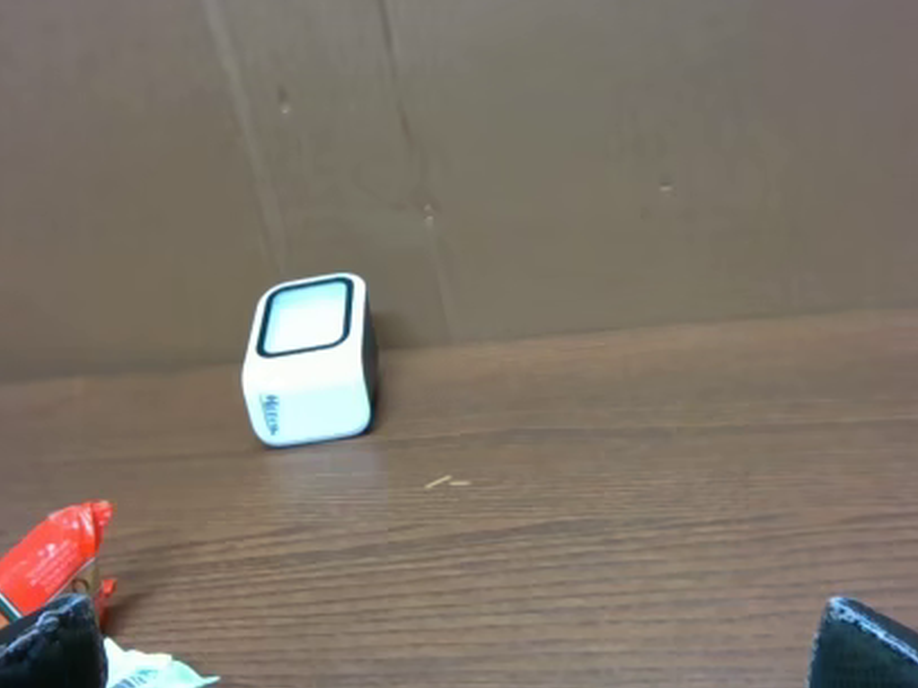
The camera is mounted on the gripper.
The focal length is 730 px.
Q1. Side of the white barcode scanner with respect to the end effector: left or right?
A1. Easy: left.

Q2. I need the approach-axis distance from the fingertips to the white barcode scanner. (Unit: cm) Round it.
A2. About 41 cm along the axis.

